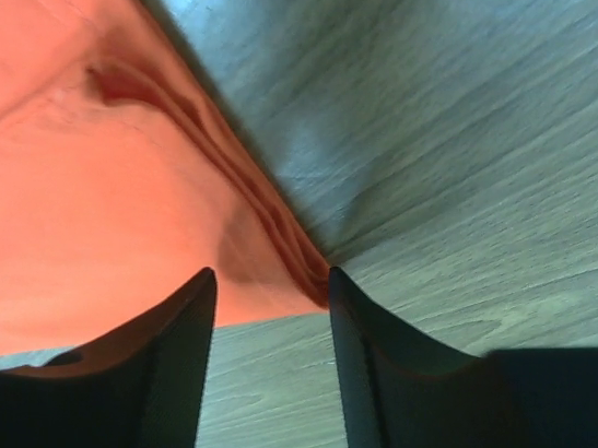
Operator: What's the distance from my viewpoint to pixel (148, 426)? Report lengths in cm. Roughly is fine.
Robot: 8 cm
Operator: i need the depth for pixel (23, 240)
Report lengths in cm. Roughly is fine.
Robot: 17 cm
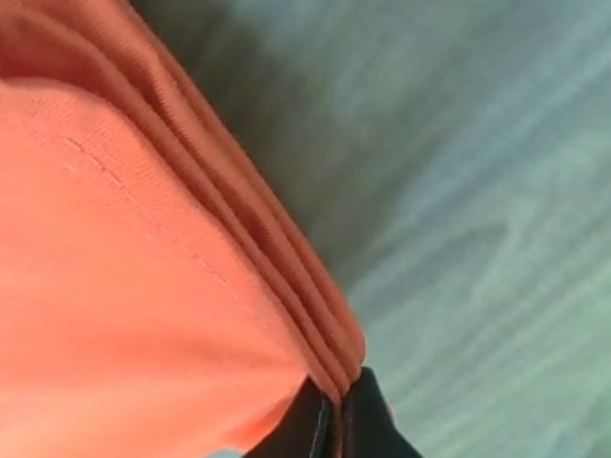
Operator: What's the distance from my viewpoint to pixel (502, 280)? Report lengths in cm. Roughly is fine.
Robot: 16 cm
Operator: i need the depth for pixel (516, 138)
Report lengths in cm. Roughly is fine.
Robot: 13 cm
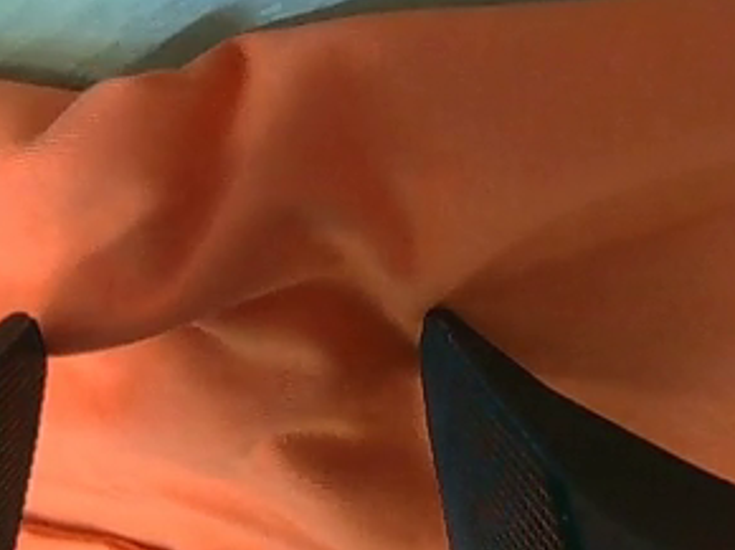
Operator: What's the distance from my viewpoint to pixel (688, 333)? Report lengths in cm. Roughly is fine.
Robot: 13 cm
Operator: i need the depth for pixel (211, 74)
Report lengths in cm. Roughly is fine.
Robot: 14 cm
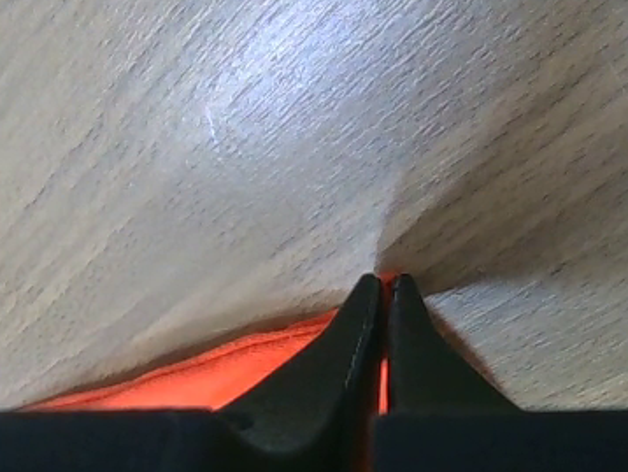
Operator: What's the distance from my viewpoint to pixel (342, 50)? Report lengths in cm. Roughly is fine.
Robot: 13 cm
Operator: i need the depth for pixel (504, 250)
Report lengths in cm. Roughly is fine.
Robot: 14 cm
